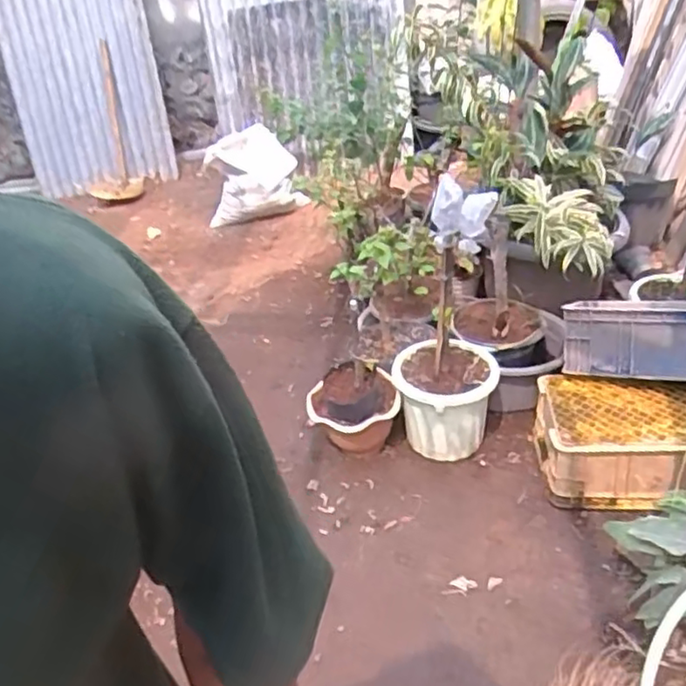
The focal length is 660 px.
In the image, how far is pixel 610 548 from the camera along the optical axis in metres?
1.488

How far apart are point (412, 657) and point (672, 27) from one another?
84.94 inches

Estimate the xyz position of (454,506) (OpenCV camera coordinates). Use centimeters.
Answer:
(27.4, 40.3, 163.8)

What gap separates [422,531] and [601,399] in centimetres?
55.3

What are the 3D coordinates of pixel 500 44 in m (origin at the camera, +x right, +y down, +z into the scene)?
(0.626, -1.189, 2.644)

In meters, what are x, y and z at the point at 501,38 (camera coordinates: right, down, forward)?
(0.628, -1.205, 2.635)

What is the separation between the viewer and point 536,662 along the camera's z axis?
128.5cm

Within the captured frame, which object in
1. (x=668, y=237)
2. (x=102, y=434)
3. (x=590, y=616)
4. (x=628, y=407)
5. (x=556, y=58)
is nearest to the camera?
(x=102, y=434)

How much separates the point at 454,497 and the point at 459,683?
1.543 feet

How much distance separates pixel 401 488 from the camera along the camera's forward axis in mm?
1683

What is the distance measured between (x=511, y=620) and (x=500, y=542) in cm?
20.1

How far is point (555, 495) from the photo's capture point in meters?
1.607

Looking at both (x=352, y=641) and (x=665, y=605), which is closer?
(x=665, y=605)

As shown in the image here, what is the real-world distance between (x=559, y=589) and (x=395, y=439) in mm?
574

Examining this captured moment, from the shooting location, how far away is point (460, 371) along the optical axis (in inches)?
66.30

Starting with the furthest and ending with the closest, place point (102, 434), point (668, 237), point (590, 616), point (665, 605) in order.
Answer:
point (668, 237), point (590, 616), point (665, 605), point (102, 434)

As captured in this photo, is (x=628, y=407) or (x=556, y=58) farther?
(x=556, y=58)

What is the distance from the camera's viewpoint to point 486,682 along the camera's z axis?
127.0cm

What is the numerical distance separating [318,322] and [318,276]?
410mm

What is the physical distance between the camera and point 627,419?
62.50 inches

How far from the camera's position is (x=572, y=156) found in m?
1.920

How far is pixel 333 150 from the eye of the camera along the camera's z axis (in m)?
2.509
